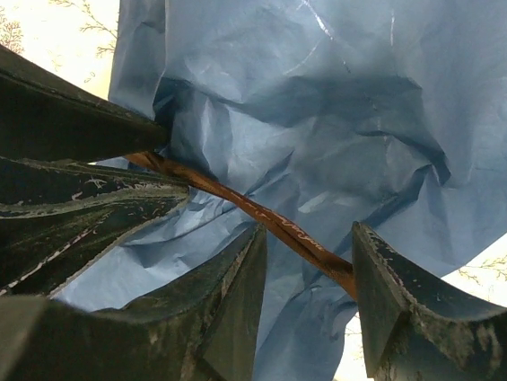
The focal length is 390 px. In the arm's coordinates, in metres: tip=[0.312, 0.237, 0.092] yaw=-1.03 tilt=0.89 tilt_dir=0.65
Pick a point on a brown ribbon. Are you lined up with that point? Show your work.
Brown ribbon: at (336, 269)
Going straight down, the gripper lands at: (316, 225)
Gap right in the picture ≈ 0.010 m
Gap up in the picture ≈ -0.015 m
Picture right, in the arm's axes = (cos(yaw), sin(yaw)) = (cos(-1.03), sin(-1.03)) = (0.515, -0.857)
Picture up, in the arm's axes = (-sin(yaw), cos(yaw)) = (0.857, 0.515)
Move = gap right * picture right + gap up * picture up = 0.010 * (0.515, -0.857) + (-0.015) * (0.857, 0.515) = (-0.008, -0.016) m
New position = tip + move = (0.312, 0.237) + (-0.008, -0.016) = (0.304, 0.221) m
Length of the move = sqrt((-0.008)^2 + (-0.016)^2) = 0.018 m
Lined up (within 0.02 m)? 0.018 < 0.02, so yes
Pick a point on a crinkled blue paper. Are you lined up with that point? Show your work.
Crinkled blue paper: at (397, 96)
Going straight down, the gripper lands at: (316, 225)
Gap right in the picture ≈ 0.033 m
Gap up in the picture ≈ 0.050 m
Picture right, in the arm's axes = (cos(yaw), sin(yaw)) = (cos(-1.03), sin(-1.03)) = (0.515, -0.857)
Picture up, in the arm's axes = (-sin(yaw), cos(yaw)) = (0.857, 0.515)
Move = gap right * picture right + gap up * picture up = 0.033 * (0.515, -0.857) + 0.050 * (0.857, 0.515) = (0.060, -0.003) m
New position = tip + move = (0.312, 0.237) + (0.060, -0.003) = (0.372, 0.234) m
Length of the move = sqrt(0.060^2 + (-0.003)^2) = 0.060 m
Lined up (within 0.02 m)? 0.060 >= 0.02, so no
